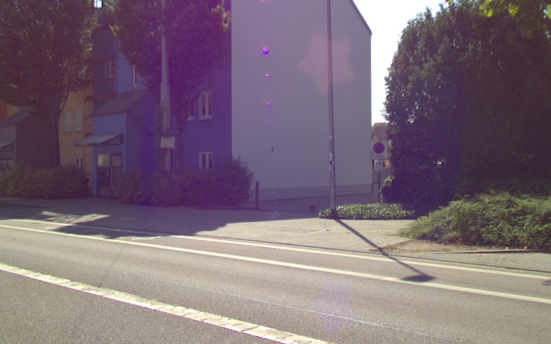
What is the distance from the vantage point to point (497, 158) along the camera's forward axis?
609 inches

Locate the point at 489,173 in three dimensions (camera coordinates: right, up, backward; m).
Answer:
(5.96, -0.04, -15.77)

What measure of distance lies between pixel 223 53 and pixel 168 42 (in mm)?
3612

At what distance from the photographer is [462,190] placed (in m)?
16.0

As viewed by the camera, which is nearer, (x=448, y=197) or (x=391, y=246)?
(x=391, y=246)

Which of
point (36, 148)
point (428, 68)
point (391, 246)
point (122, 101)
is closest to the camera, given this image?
point (391, 246)

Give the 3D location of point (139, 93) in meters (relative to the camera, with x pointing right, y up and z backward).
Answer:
(-6.65, 3.75, -27.27)

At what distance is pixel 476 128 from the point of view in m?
15.4

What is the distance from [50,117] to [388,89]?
20.0 metres

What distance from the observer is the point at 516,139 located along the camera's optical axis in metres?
15.0

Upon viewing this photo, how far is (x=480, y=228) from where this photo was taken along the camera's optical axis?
11487mm

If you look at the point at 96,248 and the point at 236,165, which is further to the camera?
the point at 236,165

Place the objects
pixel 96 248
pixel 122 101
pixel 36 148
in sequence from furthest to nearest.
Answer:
pixel 36 148 → pixel 122 101 → pixel 96 248

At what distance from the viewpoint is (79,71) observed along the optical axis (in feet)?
90.5

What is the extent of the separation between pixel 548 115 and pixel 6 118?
35739 mm

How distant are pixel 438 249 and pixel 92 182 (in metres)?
24.8

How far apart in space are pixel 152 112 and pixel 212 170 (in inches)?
186

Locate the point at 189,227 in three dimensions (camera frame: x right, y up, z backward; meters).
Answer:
(-2.41, -1.52, -15.86)

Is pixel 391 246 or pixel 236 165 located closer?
pixel 391 246

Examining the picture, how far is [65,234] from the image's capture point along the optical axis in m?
14.1

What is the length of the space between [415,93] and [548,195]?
4.85 meters

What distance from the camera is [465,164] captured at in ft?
52.2

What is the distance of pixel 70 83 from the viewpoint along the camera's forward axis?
110 ft
